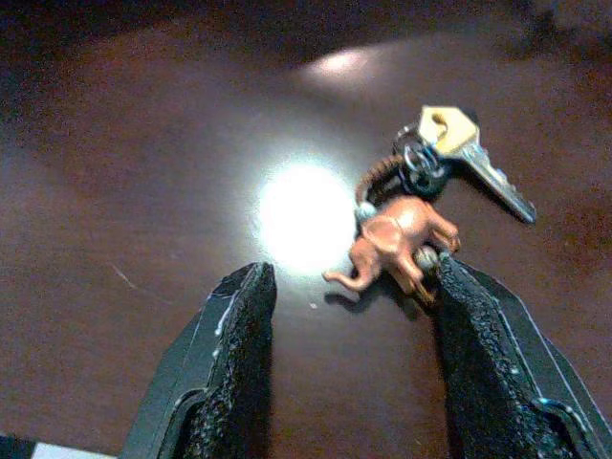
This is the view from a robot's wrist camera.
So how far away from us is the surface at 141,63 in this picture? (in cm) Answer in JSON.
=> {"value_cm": 16.9}
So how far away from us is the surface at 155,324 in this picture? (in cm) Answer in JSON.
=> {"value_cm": 11.5}
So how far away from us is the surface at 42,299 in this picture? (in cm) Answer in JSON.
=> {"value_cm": 12.0}
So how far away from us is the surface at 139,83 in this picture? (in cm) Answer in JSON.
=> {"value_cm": 16.3}
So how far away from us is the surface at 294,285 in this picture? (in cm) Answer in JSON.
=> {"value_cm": 11.9}
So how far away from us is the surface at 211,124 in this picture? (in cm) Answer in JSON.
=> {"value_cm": 15.0}
